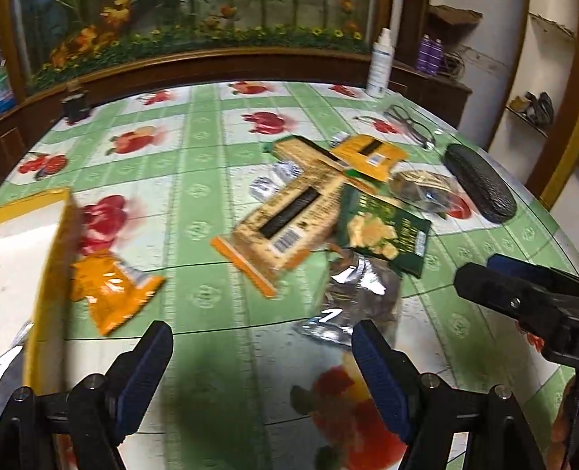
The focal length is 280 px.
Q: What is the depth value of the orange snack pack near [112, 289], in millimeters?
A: 166
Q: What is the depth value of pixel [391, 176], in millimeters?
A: 320
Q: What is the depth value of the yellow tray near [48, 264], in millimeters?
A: 142
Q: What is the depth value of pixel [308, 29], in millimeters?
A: 1086
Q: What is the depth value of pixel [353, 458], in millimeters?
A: 124
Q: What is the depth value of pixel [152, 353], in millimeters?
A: 84
